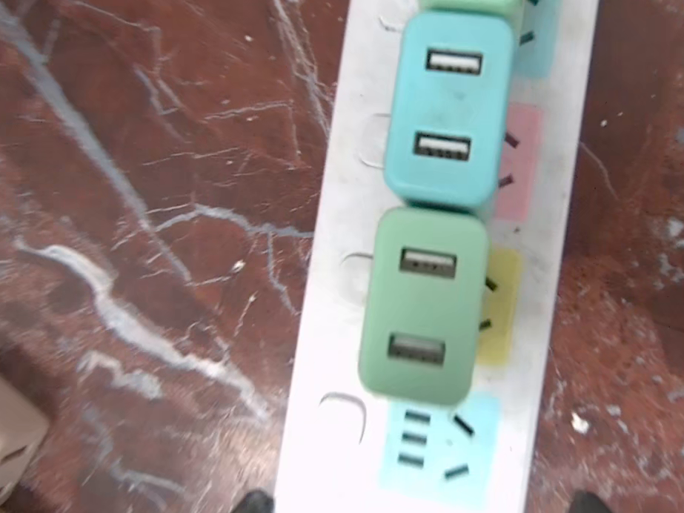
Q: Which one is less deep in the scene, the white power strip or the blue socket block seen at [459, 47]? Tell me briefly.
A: It's the blue socket block.
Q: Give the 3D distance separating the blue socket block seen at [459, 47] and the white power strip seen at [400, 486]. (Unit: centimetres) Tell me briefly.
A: Best guess: 12.2 cm.
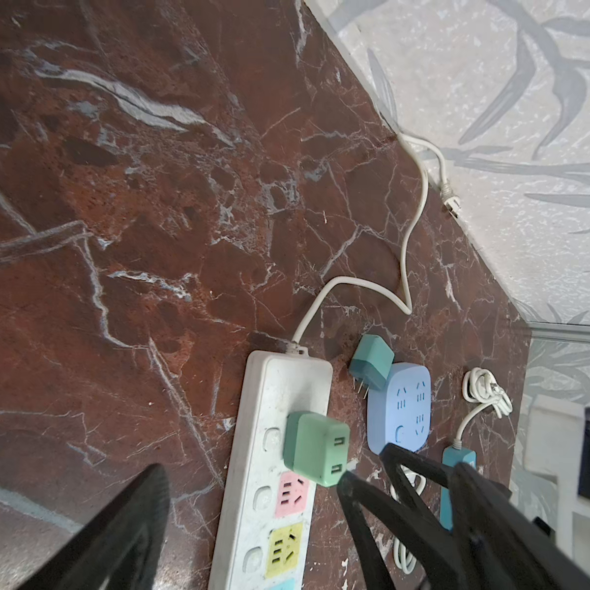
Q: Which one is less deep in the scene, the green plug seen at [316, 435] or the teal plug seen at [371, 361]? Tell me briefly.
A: It's the green plug.
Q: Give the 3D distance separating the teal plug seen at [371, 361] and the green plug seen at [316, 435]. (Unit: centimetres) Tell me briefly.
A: Best guess: 12.7 cm.
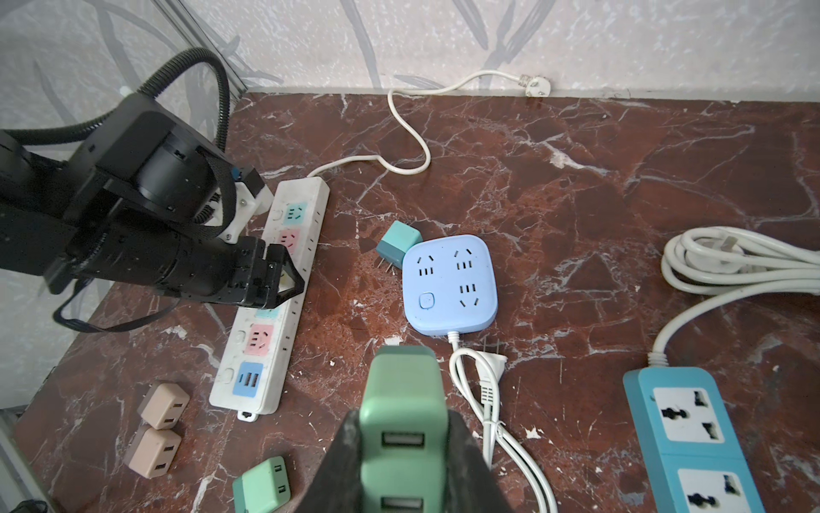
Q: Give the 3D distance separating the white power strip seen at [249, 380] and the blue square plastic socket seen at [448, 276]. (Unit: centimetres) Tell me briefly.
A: Best guess: 25.2 cm.
